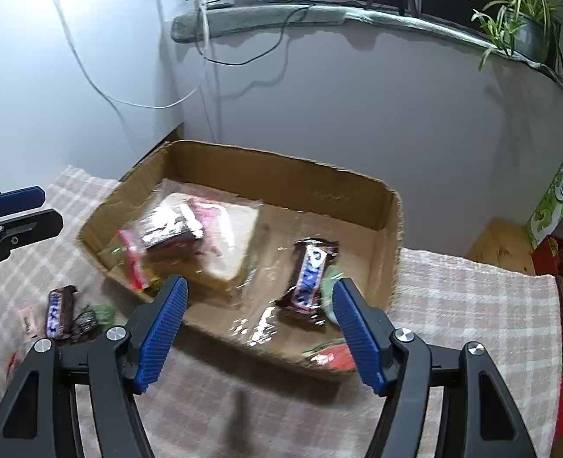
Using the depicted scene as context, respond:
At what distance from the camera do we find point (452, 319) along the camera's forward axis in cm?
20.4

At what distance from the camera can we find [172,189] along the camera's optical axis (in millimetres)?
244

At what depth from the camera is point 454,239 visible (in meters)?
0.72

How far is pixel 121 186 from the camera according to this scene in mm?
238

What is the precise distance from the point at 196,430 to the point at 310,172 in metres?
0.25

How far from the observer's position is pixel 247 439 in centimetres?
15.2

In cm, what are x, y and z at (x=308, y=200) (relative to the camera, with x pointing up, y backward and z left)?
(2.9, -27.6, -2.8)

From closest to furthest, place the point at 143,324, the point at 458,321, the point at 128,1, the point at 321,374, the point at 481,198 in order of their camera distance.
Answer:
the point at 143,324
the point at 321,374
the point at 458,321
the point at 128,1
the point at 481,198

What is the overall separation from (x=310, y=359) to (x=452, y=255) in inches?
32.28

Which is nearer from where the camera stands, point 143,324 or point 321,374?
point 143,324

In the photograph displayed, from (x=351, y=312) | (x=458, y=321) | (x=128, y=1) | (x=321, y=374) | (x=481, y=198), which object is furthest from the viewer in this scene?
(x=481, y=198)

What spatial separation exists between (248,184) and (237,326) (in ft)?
0.50

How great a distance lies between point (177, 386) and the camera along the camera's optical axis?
0.577 feet

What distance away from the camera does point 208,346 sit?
7.89 inches

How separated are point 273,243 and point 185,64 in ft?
1.96

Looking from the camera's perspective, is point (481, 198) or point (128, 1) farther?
point (481, 198)

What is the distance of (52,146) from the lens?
349 mm

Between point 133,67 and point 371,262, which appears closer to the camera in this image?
point 371,262

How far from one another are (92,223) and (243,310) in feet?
0.54

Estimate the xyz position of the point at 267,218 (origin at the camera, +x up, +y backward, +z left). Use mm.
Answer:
(11, -285, 15)

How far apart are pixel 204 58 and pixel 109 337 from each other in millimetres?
686

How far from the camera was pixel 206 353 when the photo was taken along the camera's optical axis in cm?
19.7

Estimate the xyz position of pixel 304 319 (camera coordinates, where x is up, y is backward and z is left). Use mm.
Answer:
(-71, -202, -19)
